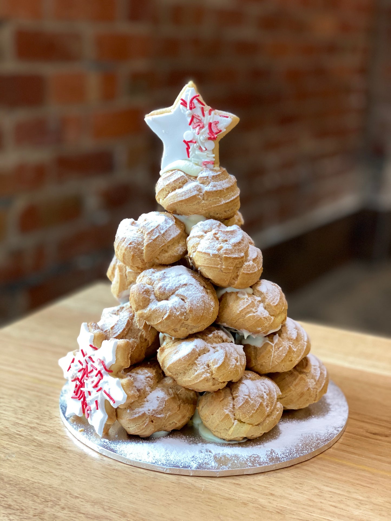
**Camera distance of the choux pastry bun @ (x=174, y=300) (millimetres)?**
~648 millimetres.

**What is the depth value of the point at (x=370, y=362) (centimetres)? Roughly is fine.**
~85 centimetres.

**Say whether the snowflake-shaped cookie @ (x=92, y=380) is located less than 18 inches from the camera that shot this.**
No.

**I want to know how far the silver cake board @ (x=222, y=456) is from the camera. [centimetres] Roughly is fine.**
~65 centimetres.

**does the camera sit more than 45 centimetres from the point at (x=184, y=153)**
Yes.

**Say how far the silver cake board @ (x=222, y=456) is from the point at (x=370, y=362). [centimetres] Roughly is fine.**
~25 centimetres.

